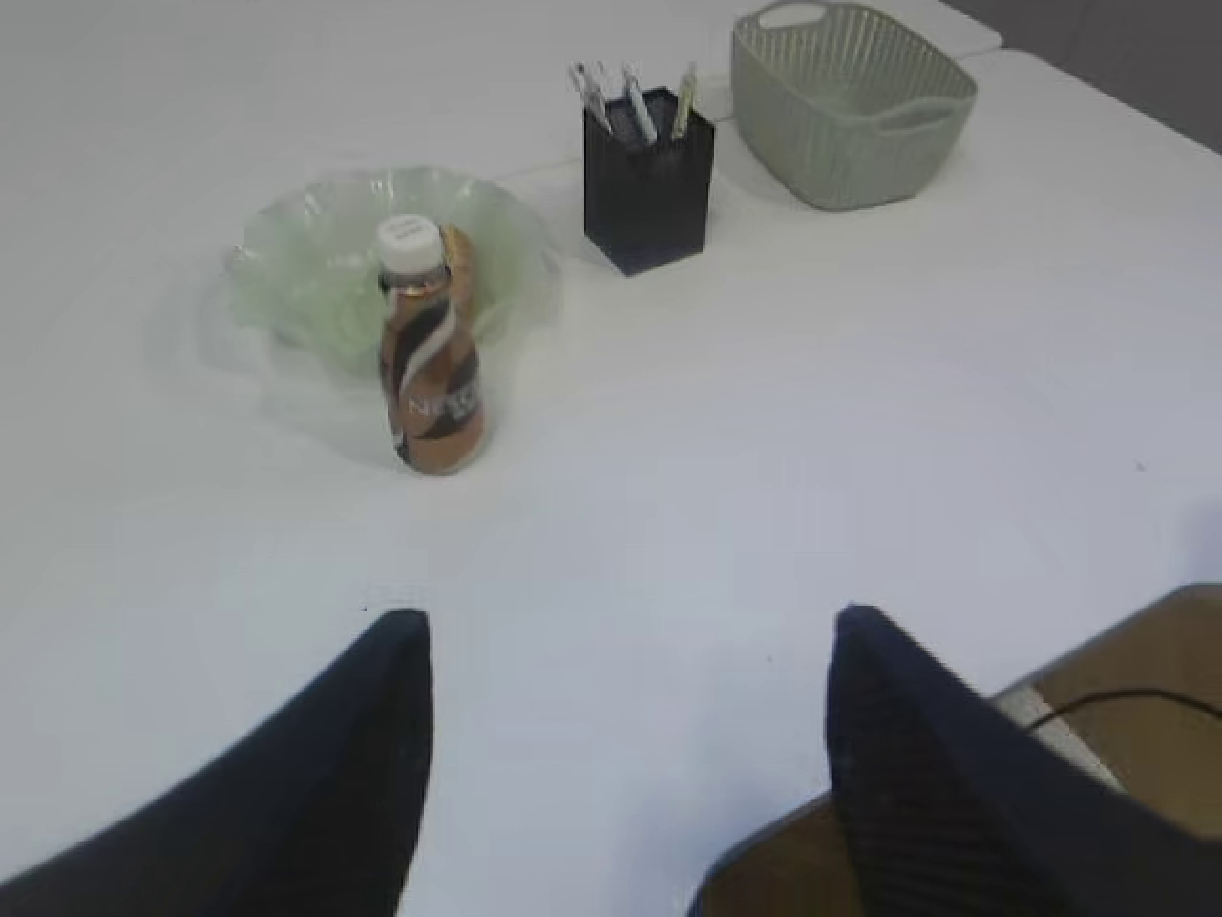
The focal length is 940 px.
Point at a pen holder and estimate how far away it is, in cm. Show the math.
Location: (646, 191)
Endpoints: (585, 181), (709, 181)
Apparent size = 709 - 585 = 124 px
Real size ≈ 9.4 cm
Depth = focal length * real size / apparent size = 940 * 9.4 / 124 = 71.3 cm
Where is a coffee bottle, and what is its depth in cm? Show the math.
Location: (430, 358)
Endpoints: (381, 348), (473, 339)
Apparent size = sqrt((473 - 381)^2 + (348 - 339)^2) = 92 px
Real size ≈ 5.1 cm
Depth = focal length * real size / apparent size = 940 * 5.1 / 92 = 52.1 cm
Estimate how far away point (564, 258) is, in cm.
74.1
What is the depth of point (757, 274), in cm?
73.0
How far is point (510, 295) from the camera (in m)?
0.66
